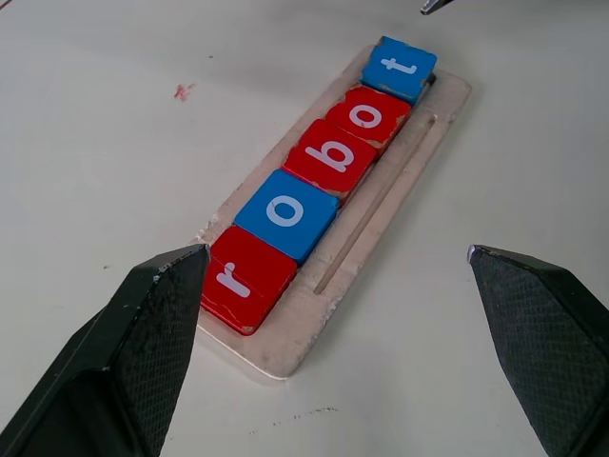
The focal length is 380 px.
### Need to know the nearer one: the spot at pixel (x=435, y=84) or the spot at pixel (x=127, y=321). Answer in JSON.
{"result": "spot at pixel (x=127, y=321)"}

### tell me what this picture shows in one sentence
red and blue letter tiles spelling "robot" sit in a row on a pale tray on a white surface, with two dark gripper fingers on either side of the view.

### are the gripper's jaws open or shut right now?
wide open

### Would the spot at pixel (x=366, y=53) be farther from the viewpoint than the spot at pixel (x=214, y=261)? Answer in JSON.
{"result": true}

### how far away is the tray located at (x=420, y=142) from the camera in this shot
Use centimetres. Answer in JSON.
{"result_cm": 17.9}

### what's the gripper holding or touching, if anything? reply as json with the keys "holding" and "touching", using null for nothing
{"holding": null, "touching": null}

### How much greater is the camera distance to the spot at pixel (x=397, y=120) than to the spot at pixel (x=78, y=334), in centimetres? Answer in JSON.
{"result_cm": 11.1}

